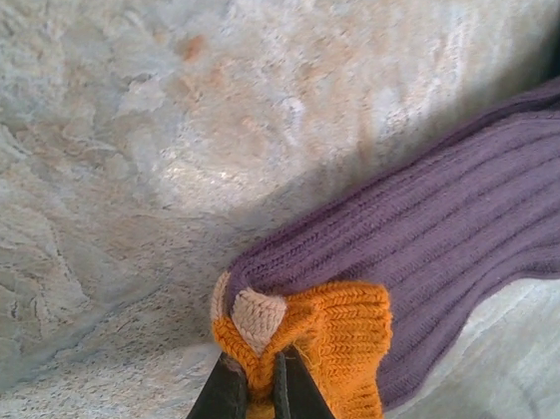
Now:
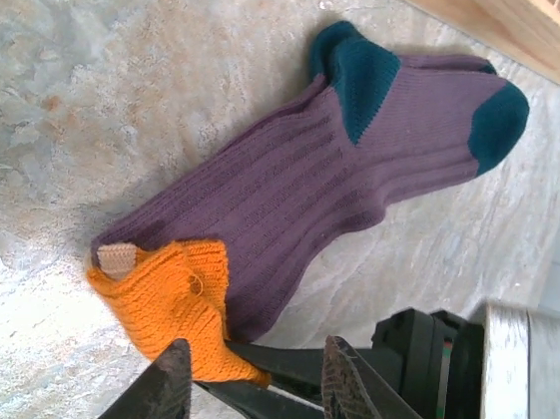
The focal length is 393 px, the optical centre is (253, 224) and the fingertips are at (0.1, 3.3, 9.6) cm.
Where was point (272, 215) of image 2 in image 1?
[458, 250]
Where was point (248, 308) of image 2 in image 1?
[396, 370]
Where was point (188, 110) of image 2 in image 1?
[379, 83]
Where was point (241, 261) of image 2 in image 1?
[403, 307]
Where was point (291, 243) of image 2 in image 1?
[465, 288]
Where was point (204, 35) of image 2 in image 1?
out of view
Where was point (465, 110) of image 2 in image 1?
out of view
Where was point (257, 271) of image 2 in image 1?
[418, 322]
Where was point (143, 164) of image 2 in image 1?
[300, 160]
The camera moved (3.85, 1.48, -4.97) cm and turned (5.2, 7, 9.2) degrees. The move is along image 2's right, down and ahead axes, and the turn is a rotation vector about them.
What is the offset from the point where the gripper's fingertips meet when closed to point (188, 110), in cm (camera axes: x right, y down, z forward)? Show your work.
Same point in image 1: (379, 83)
Lens distortion: small
Corrected for the turn = (379, 83) rotated by (-5.2, -7, -9.2) degrees = (305, 112)
Disparity in x = 305 - 188 = 117 px
Pixels from centre = 305 - 253 = 52 px
Depth = (focal length · move right - pixels from centre · move ahead) / disparity = (393 · 3.85 - 52 · (-4.97)) / 117 = (1513.05 - (-258.44)) / 117 = 1771.49 / 117 = 15.1 cm
Right of the camera = (x - centre x) · depth / focal length = (188 - 253) · 15.1 / 393 = -2.5 cm
Down from the camera = (y - centre y) · depth / focal length = (110 - 224) · 15.1 / 393 = -4.4 cm
From the fingertips = (right, down, depth) - fingertips = (-2.5, -4.4, 15.1) - (0.1, 3.3, 9.6) = (-2.6, -7.7, 5.5) cm
If I closed now, would that point be between the fingertips? no
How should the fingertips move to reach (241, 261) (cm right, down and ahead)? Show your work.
Same point in image 1: (403, 307)
Lens distortion: small
Corrected for the turn = (403, 307) rotated by (-5.2, -7, -9.2) degrees = (367, 320)
Disparity in x = 367 - 241 = 126 px
Pixels from centre = 367 - 253 = 114 px
Depth = (focal length · move right - pixels from centre · move ahead) / disparity = (393 · 3.85 - 114 · (-4.97)) / 126 = (1513.05 - (-566.58)) / 126 = 2079.63 / 126 = 16.5 cm
Right of the camera = (x - centre x) · depth / focal length = (241 - 253) · 16.5 / 393 = -0.5 cm
Down from the camera = (y - centre y) · depth / focal length = (261 - 224) · 16.5 / 393 = 1.6 cm
From the fingertips = (right, down, depth) - fingertips = (-0.5, 1.6, 16.5) - (0.1, 3.3, 9.6) = (-0.6, -1.7, 6.9) cm
If I closed now, would that point be between the fingertips? no
